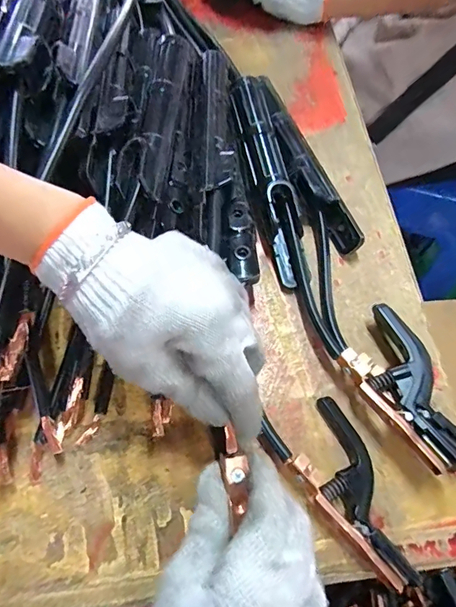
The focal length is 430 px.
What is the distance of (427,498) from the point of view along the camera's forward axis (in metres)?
0.29

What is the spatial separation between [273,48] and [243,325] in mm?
366

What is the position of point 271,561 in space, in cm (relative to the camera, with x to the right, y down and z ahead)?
(2.1, 12.7, 20.9)

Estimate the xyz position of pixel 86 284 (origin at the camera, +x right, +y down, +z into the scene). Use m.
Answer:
(-0.069, -0.009, 0.206)

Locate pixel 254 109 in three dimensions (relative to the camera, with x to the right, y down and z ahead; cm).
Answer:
(2.3, -16.9, 37.2)

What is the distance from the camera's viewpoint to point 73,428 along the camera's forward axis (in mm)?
306

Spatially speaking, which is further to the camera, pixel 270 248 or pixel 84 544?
pixel 270 248

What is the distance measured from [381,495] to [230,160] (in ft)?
0.87

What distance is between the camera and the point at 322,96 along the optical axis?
0.44m

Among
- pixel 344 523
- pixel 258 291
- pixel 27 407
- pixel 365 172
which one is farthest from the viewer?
pixel 365 172

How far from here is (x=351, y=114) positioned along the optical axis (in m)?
0.42

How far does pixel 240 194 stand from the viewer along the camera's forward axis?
34.4cm

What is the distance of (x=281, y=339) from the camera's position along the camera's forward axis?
33.7cm

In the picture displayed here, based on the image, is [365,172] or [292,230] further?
[365,172]

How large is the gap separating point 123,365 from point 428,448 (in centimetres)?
19.8

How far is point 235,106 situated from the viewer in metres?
0.37

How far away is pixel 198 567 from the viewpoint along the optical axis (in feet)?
0.73

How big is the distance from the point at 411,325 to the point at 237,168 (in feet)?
0.62

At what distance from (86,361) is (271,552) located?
7.38 inches

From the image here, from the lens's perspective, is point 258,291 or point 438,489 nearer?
point 438,489

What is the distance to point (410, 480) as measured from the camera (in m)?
0.29

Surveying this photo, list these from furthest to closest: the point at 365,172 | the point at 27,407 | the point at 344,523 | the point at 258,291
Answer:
the point at 365,172 → the point at 258,291 → the point at 27,407 → the point at 344,523

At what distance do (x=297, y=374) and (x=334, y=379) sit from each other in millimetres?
28
